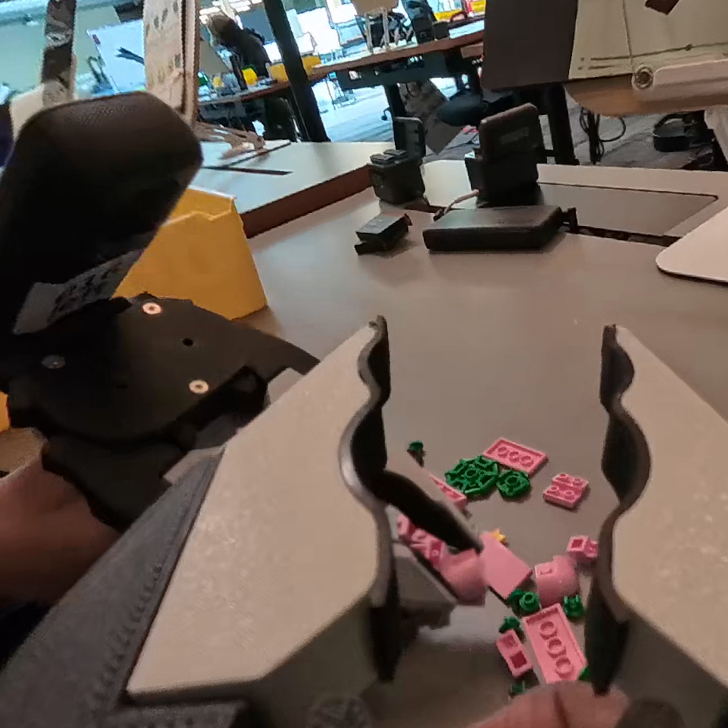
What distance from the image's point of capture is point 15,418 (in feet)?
0.707

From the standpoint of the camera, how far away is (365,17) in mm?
2869

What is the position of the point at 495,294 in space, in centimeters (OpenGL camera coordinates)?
(11.0, 5.7, -48.5)

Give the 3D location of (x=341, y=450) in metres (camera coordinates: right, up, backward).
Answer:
(-0.002, -0.013, -0.096)

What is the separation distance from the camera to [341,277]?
634 millimetres

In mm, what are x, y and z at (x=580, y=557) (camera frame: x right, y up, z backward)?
(88, -78, -232)

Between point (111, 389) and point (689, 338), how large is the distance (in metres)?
0.303

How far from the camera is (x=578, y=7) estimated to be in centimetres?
37.6

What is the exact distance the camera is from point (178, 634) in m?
0.072

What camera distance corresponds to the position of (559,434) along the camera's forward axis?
1.016ft

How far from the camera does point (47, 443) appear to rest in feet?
0.681

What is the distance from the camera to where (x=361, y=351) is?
0.122 metres

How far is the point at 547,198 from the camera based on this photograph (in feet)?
2.147
